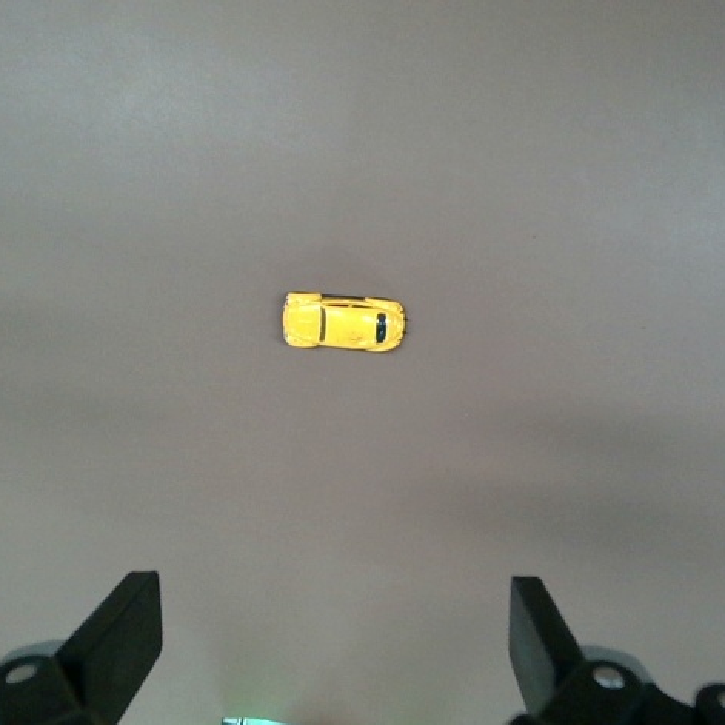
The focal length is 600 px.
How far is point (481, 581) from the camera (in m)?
0.588
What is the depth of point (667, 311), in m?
0.523
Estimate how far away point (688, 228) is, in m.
0.507
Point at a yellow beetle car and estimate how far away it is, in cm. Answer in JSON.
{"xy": [370, 324], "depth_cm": 50.1}
